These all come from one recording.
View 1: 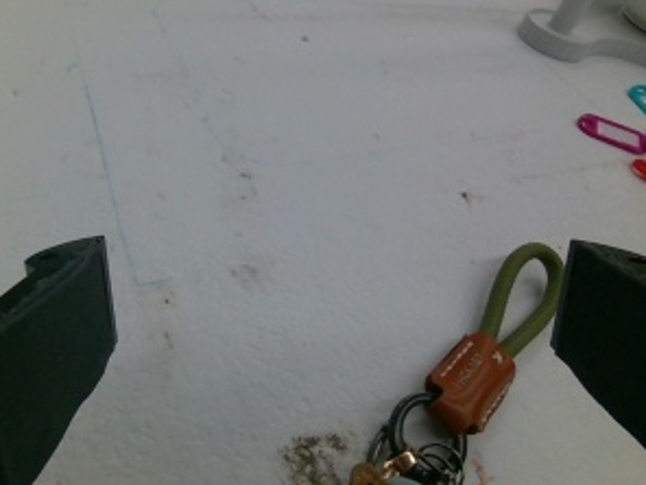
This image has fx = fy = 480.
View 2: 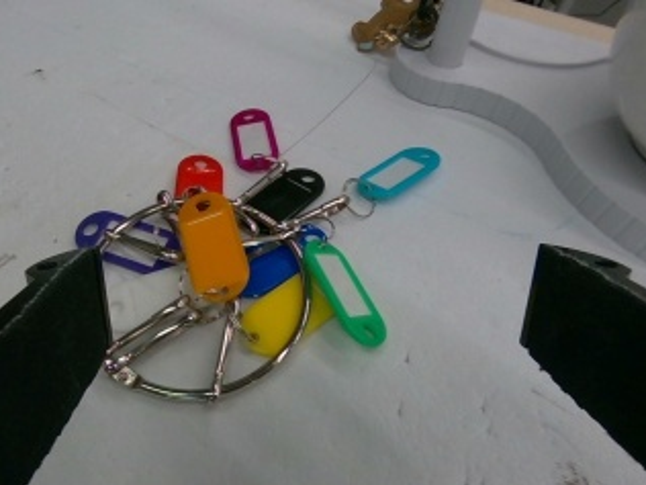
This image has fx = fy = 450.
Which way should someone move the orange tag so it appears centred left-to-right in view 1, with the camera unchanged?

left

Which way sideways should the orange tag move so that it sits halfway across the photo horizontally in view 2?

right

